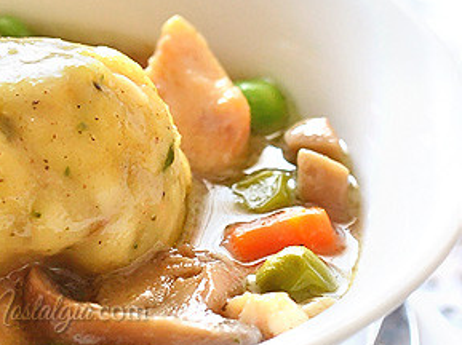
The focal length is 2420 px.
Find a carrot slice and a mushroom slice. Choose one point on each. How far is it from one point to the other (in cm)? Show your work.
Carrot slice: at (283, 233), depth ≈ 36.6 cm
Mushroom slice: at (130, 326), depth ≈ 33.9 cm
Gap in the image plane ≈ 2.7 cm
Depth gap = 36.6 - 33.9 = 2.7 cm
Distance = sqrt(gap in the image plane^2 + depth gap^2) = sqrt(2.7^2 + 2.7^2) = 3.8 cm
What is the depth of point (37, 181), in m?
0.343
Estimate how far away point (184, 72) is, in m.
0.394
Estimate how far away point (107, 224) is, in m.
0.349
